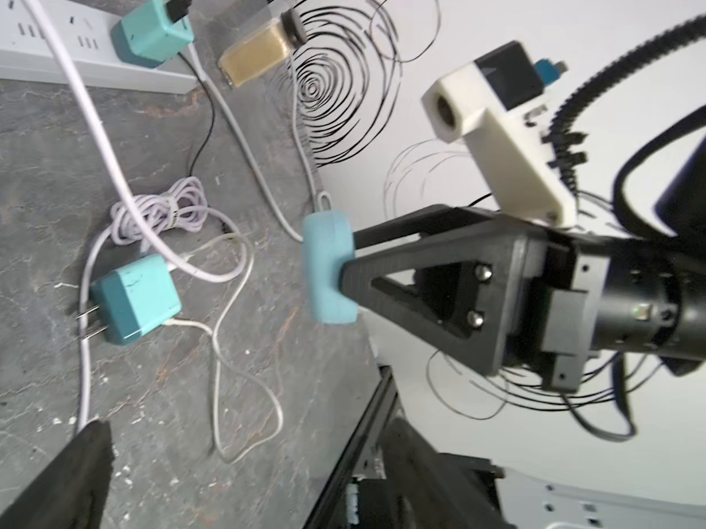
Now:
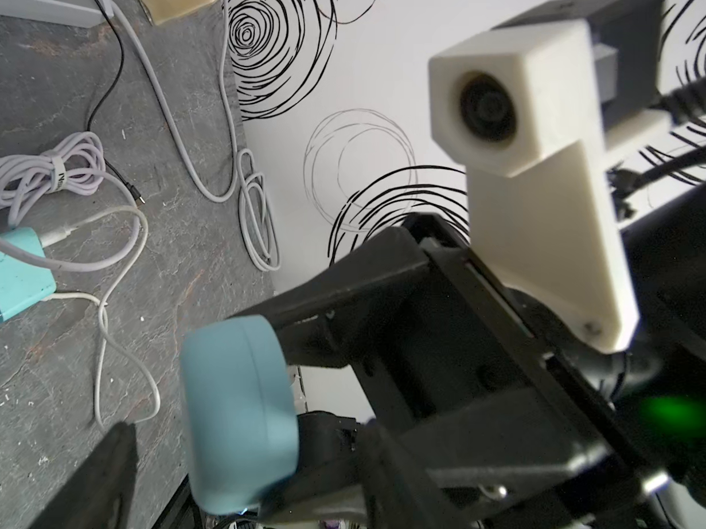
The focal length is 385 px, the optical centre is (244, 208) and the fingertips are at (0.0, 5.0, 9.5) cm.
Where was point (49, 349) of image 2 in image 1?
[172, 372]
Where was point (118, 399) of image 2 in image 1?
[233, 430]
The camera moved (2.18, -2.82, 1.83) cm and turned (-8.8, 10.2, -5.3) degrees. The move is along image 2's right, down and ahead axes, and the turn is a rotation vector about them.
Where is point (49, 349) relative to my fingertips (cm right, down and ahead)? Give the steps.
Match in image 1: (172, 372)
Lens distortion: small
Without the rotation = (172, 372) rotated by (8.8, -10.2, 5.3) degrees = (91, 302)
Disparity in y = 302 - 349 = -47 px
Pixels from centre = 302 - 208 = 94 px
Depth = (focal length * move down - pixels from centre * move ahead) / disparity = (385 * (-2.82) - 94 * 1.83) / (-47) = (-1085.7 - 172.02) / (-47) = -1257.72 / (-47) = 26.8 cm
Right of the camera: about -13.6 cm
Down from the camera: about 9.2 cm
Offset = (right, down, depth) - fingertips = (-13.6, 9.2, 26.8) - (0.0, 5.0, 9.5) = (-13.6, 4.2, 17.3) cm
Would the fingertips close on that exact spot? no
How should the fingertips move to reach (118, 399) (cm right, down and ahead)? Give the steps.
Match in image 1: (233, 430)
Lens distortion: small
Without the rotation = (233, 430) rotated by (8.8, -10.2, 5.3) degrees = (150, 356)
Disparity in y = 356 - 399 = -43 px
Pixels from centre = 356 - 208 = 148 px
Depth = (focal length * move down - pixels from centre * move ahead) / disparity = (385 * (-2.82) - 148 * 1.83) / (-43) = (-1085.7 - 270.84) / (-43) = -1356.54 / (-43) = 31.5 cm
Right of the camera: about -10.4 cm
Down from the camera: about 14.7 cm
Offset = (right, down, depth) - fingertips = (-10.4, 14.7, 31.5) - (0.0, 5.0, 9.5) = (-10.4, 9.7, 22.0) cm
Would the fingertips close on that exact spot? no
